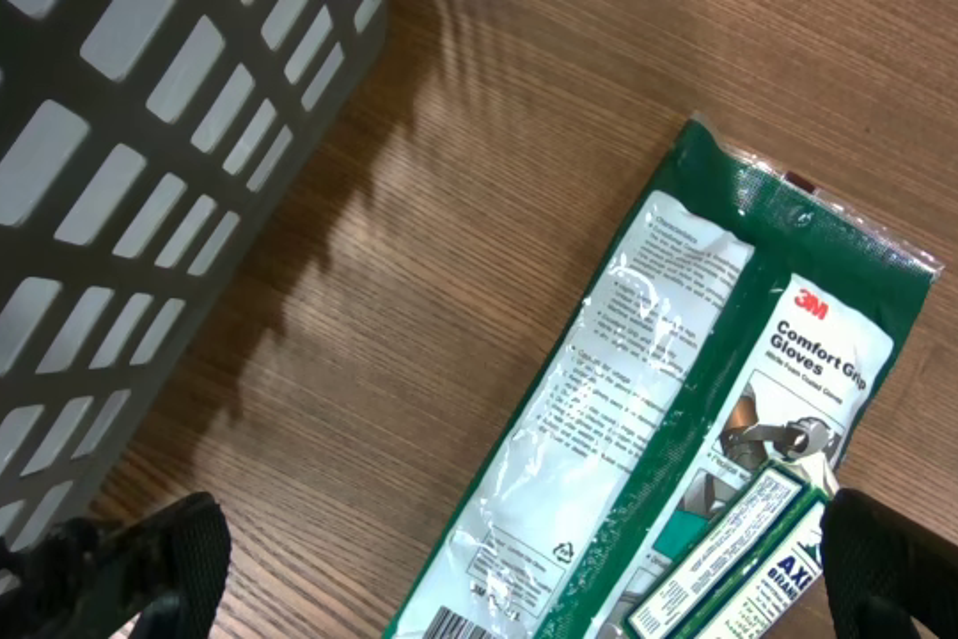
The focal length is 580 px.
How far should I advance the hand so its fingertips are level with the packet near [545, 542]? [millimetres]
Around 96 millimeters.
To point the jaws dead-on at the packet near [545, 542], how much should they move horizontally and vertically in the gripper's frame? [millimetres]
7 millimeters to the right / 108 millimeters down.
